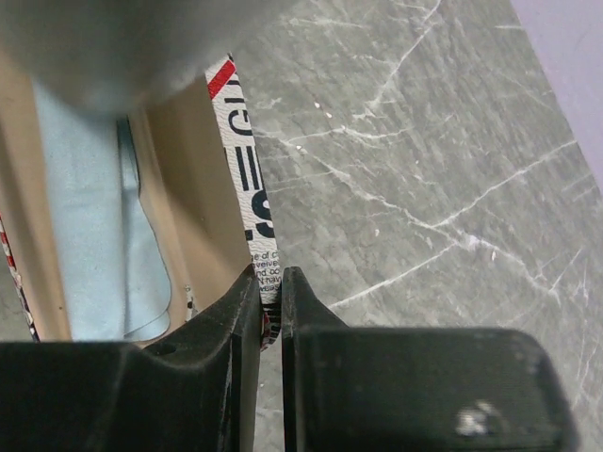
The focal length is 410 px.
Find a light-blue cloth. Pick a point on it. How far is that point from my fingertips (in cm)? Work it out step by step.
Where the fingertips would meet: at (275, 275), depth ≈ 14.9 cm
Light-blue cloth: at (115, 280), depth ≈ 16.0 cm
Ahead = object depth - fingertip depth = 16.0 - 14.9 = 1.1 cm
Right of the fingertips ≈ -6.3 cm
Down from the fingertips ≈ 0.3 cm
Straight-line distance = sqrt(ahead^2 + right^2 + down^2) = sqrt(1.1^2 + (-6.3)^2 + 0.3^2) = 6.4 cm
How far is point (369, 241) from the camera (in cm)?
27.3
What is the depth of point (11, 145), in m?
0.150
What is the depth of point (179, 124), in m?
0.154
